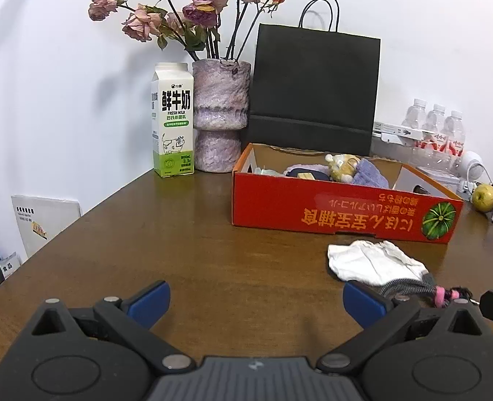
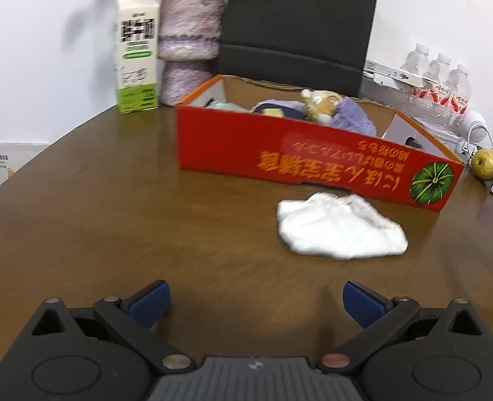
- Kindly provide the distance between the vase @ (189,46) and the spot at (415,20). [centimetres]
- 48.4 centimeters
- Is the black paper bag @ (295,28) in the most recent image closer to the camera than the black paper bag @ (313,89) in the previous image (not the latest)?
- yes
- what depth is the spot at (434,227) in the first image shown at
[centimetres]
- 31.1 centimeters
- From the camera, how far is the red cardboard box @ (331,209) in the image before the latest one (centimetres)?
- 31.9 centimeters
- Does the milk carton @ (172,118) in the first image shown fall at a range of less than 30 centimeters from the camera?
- no
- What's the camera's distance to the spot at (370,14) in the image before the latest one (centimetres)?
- 50.4 centimeters
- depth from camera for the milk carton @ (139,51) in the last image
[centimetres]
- 39.3 centimeters
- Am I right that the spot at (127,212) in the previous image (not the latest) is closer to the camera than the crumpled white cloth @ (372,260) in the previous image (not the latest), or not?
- no
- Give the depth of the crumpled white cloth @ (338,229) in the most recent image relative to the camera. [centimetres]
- 21.1 centimeters
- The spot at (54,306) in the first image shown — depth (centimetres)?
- 7.5 centimeters
